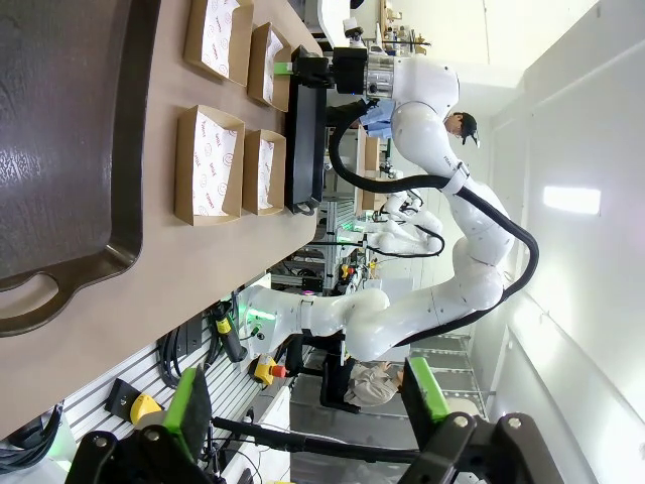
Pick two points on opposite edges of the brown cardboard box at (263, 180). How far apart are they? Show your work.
Physical size: about 15.6 cm
Endpoints: (262, 215), (265, 130)
Size in pixels = sqrt((265 - 262)^2 + (215 - 130)^2) = 85 px
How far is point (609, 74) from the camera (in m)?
1.859
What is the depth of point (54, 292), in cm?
24.2
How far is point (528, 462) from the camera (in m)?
0.073
